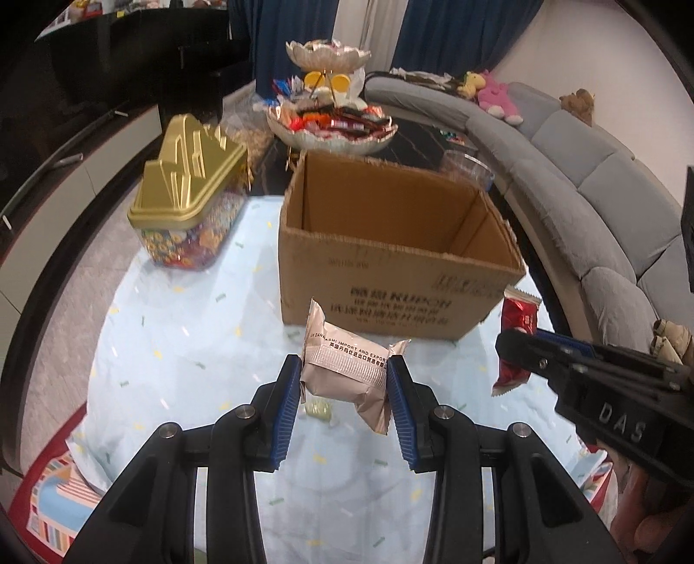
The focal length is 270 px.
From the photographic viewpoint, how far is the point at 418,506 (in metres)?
0.209

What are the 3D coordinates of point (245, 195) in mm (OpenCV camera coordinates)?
(-177, -178, 434)

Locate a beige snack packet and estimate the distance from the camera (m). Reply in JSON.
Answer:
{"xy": [347, 369], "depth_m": 0.115}

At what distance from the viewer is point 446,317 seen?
0.280 metres

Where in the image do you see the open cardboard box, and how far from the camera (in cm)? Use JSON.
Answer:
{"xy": [398, 287], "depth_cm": 23.9}

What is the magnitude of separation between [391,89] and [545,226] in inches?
53.88

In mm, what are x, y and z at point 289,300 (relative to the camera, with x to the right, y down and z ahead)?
(-56, 6, 268)

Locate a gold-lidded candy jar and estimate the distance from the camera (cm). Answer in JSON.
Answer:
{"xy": [191, 196], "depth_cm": 26.6}

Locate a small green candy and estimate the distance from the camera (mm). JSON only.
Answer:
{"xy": [318, 407], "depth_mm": 259}

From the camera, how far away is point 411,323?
29.5 centimetres

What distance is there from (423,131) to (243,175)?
0.788m

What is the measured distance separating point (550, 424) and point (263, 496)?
1.284ft

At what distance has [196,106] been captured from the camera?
1399mm

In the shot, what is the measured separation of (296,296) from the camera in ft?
0.854

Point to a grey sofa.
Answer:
(607,173)

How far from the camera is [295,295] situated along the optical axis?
0.849ft

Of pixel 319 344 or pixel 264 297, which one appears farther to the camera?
pixel 264 297

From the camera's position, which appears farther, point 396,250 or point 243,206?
point 243,206

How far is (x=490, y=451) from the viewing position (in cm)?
6.1

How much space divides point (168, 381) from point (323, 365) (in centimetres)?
24.4

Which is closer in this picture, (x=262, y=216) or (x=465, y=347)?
(x=465, y=347)

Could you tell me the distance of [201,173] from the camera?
284 millimetres
